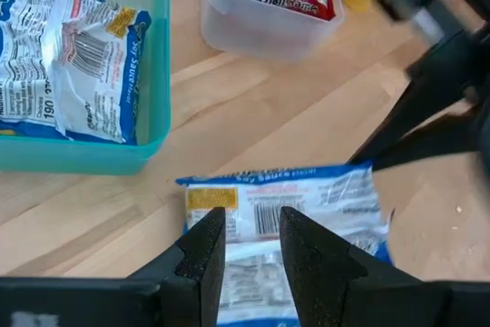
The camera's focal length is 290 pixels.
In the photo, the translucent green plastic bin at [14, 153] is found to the left of the gripper.
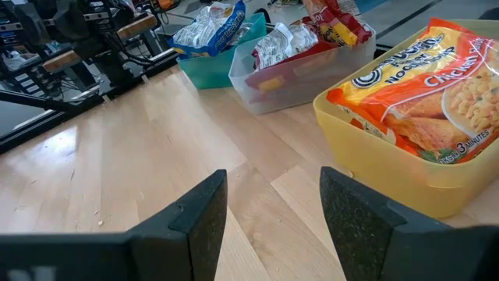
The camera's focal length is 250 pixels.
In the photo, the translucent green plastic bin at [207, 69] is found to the left of the gripper.
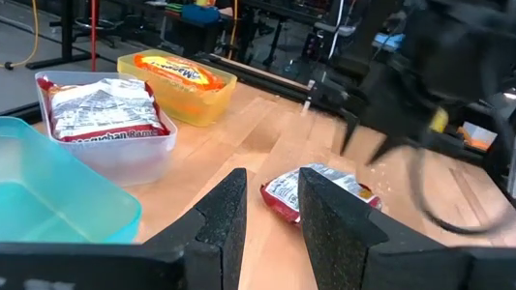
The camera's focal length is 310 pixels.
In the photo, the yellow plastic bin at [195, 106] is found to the left of the gripper.
